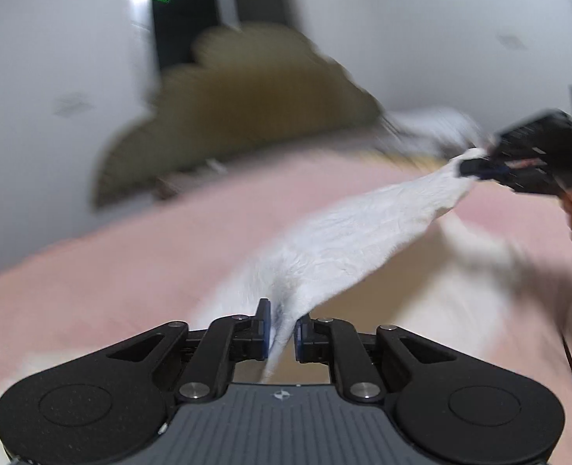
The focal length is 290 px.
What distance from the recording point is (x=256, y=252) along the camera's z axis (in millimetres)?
445

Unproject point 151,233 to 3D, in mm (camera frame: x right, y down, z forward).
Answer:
(-286, 1, 574)

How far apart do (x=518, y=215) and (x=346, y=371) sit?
1.721ft

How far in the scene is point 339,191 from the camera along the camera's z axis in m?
0.628

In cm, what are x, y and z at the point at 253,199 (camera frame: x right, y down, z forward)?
(-7.5, -7.7, 67.1)

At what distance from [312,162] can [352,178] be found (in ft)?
0.774

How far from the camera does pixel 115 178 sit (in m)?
1.235

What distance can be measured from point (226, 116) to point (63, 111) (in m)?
0.877

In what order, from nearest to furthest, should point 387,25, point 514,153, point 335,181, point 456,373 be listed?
point 456,373 → point 514,153 → point 335,181 → point 387,25

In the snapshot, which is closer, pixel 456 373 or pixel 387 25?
pixel 456 373

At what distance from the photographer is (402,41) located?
1671 mm

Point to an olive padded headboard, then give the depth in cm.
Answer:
(245, 104), 151.4 cm

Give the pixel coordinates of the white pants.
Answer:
(362,236)

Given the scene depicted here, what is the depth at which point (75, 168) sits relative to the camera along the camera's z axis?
1.123 meters

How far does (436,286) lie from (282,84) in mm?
1627

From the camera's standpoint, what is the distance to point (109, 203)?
1.262 meters

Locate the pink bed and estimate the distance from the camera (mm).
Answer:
(128, 248), 522 mm

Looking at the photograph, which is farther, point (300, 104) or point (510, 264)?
point (300, 104)

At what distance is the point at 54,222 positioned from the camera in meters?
1.118

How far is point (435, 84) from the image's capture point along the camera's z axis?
1.639 meters
